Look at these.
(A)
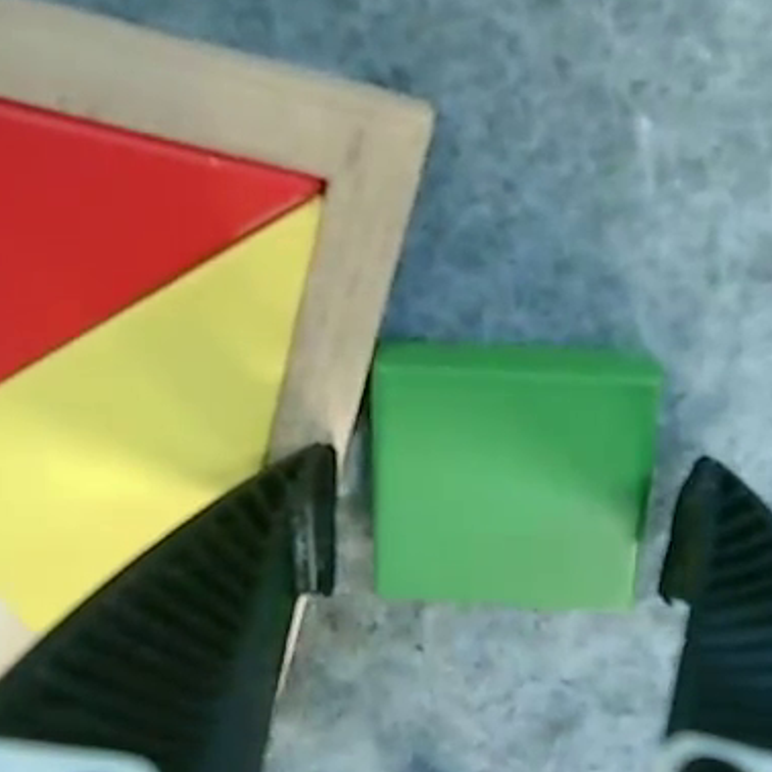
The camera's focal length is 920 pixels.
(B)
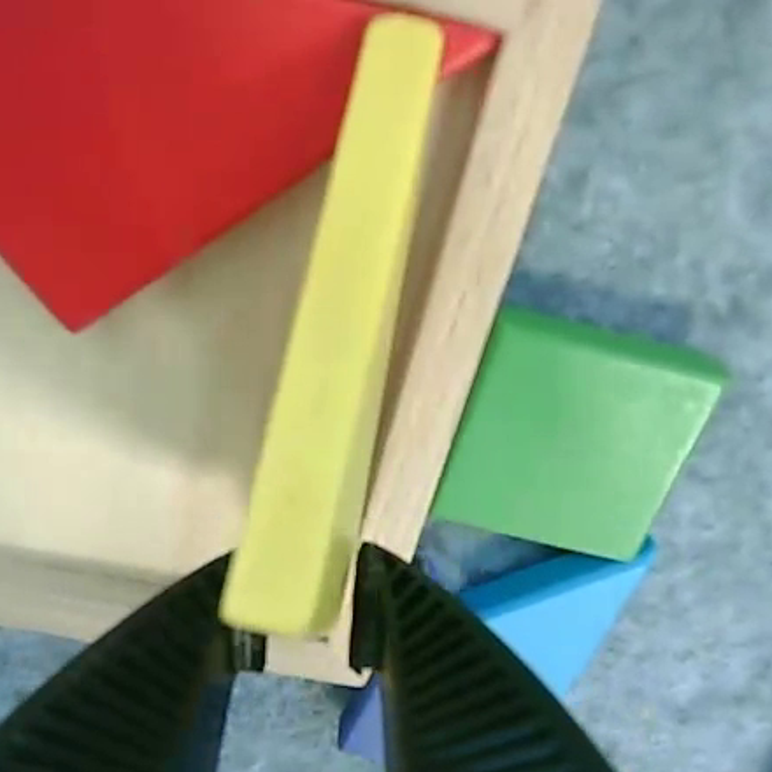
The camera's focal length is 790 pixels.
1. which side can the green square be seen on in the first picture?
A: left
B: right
B
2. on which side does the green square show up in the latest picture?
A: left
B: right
B
